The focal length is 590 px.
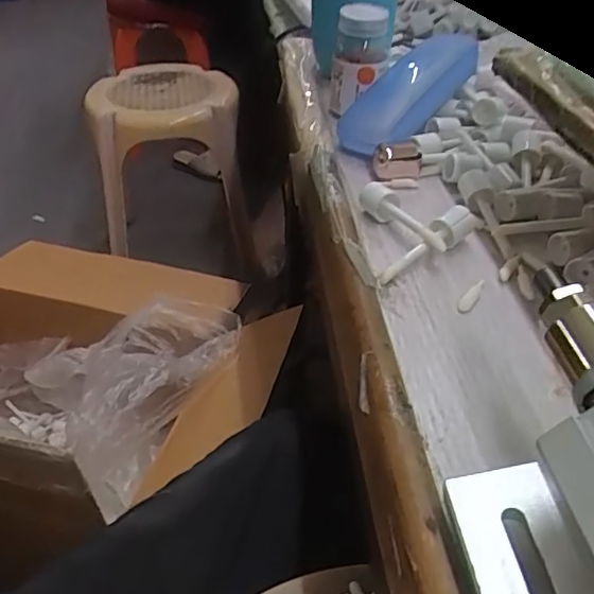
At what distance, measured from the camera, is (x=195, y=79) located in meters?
1.404

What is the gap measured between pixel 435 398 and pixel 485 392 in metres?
0.024

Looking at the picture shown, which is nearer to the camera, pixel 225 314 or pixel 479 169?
pixel 479 169

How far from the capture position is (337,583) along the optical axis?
1.206ft

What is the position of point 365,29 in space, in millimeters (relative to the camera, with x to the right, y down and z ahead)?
(51, -198, 439)

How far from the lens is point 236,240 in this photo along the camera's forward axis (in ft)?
5.064

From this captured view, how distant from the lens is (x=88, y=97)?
1.364 m

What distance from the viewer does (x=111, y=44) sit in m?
2.258

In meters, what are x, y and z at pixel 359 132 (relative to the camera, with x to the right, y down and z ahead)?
(0.046, -0.123, 0.441)

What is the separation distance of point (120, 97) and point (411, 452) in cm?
130.9

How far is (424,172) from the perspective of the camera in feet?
1.407

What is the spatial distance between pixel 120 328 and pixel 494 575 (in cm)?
74.2

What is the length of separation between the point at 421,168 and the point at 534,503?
0.270 metres

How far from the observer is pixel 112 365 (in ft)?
2.518

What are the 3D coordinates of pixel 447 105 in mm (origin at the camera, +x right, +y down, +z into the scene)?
(122, -155, 480)

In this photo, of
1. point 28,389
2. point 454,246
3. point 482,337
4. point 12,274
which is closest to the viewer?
point 482,337

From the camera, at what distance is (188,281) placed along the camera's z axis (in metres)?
1.070

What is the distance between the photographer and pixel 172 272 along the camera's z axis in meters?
1.077

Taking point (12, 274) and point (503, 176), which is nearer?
point (503, 176)

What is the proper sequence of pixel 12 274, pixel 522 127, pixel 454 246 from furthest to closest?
pixel 12 274
pixel 522 127
pixel 454 246

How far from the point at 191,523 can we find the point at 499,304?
226 millimetres

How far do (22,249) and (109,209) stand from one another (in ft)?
0.931

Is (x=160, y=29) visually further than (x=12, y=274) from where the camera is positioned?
Yes
